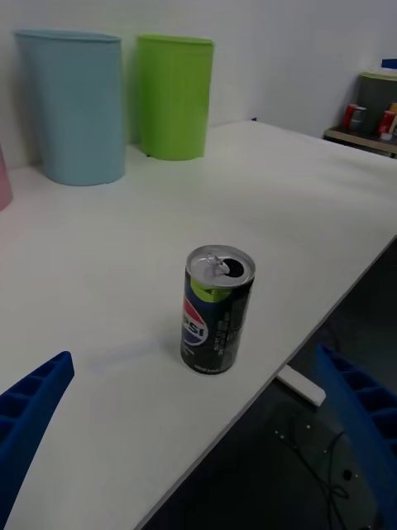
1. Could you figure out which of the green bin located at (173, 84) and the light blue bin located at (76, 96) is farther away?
the green bin
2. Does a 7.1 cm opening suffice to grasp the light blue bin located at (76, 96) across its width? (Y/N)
N
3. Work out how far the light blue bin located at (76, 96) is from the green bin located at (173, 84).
~21.5 cm
